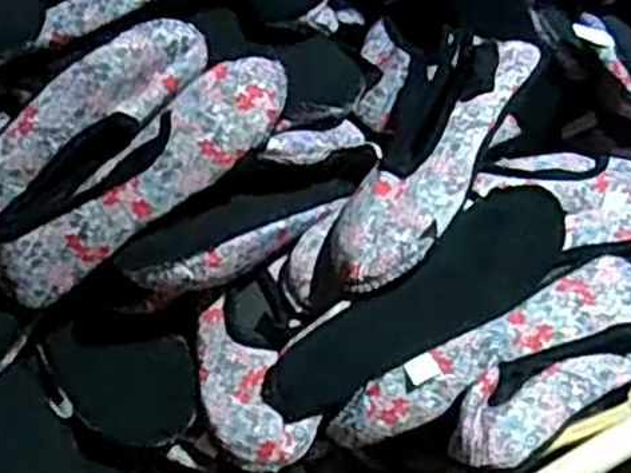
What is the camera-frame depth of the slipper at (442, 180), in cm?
67.8
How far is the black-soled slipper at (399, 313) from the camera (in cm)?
67.5
